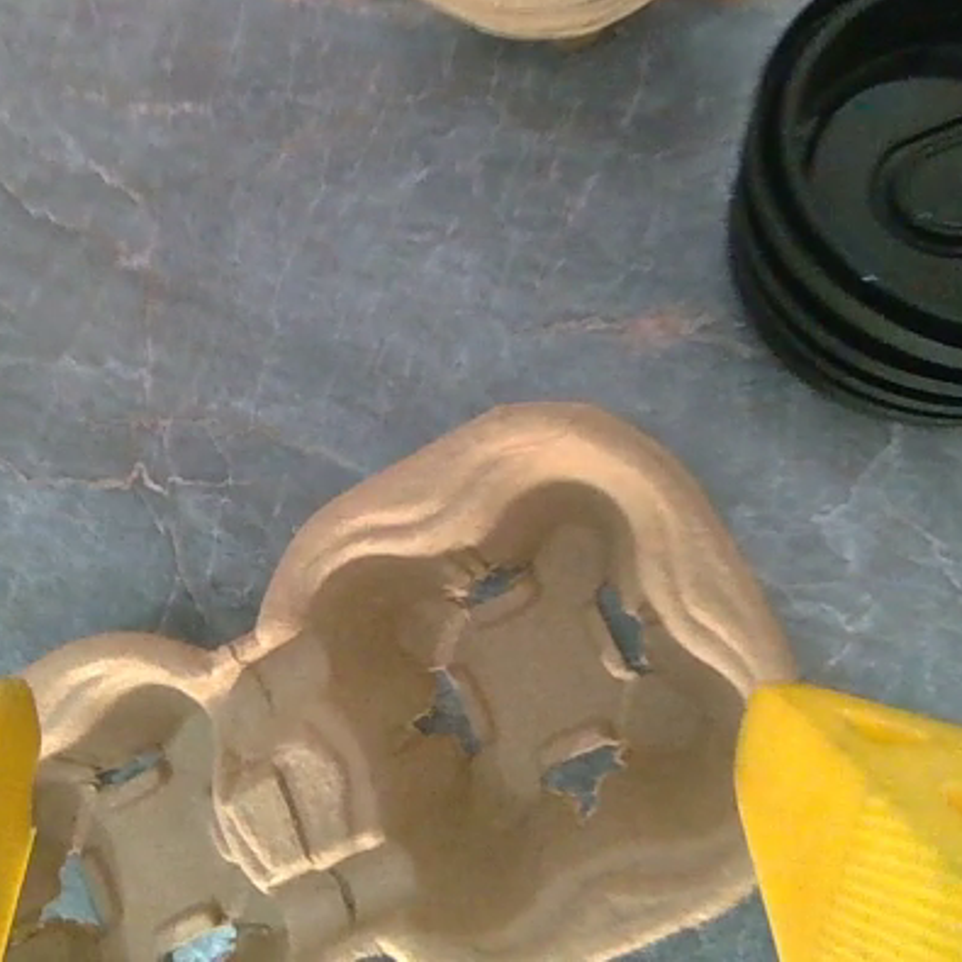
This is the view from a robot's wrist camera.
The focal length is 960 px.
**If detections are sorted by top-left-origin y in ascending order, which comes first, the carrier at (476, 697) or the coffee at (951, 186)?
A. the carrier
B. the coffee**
B

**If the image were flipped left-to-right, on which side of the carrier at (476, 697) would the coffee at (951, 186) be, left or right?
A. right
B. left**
B

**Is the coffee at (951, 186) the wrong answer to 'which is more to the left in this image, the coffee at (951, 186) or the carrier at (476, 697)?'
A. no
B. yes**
B

